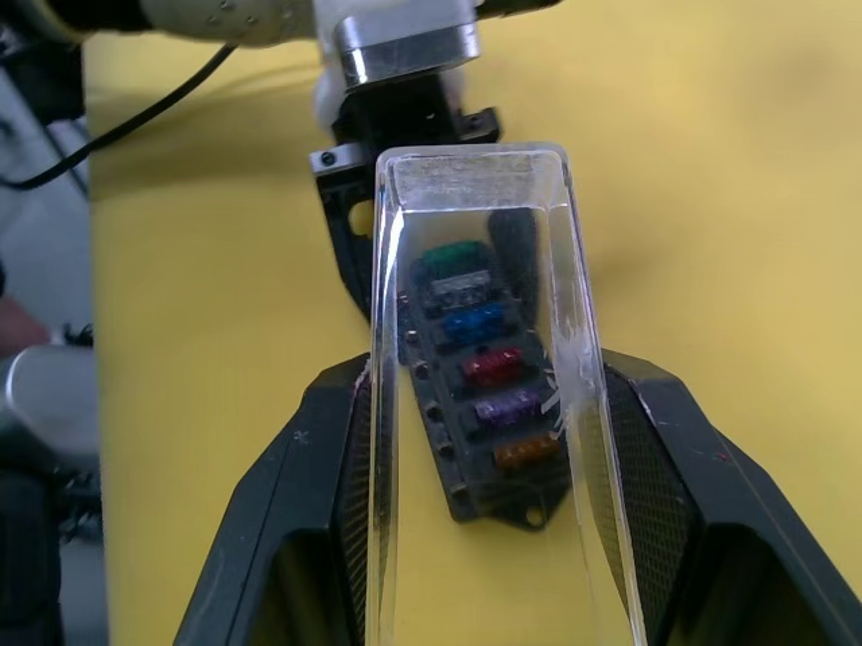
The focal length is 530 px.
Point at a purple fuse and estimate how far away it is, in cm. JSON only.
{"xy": [507, 409], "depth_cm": 15.6}
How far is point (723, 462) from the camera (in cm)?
6.4
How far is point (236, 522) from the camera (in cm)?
6.0
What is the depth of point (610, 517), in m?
0.080
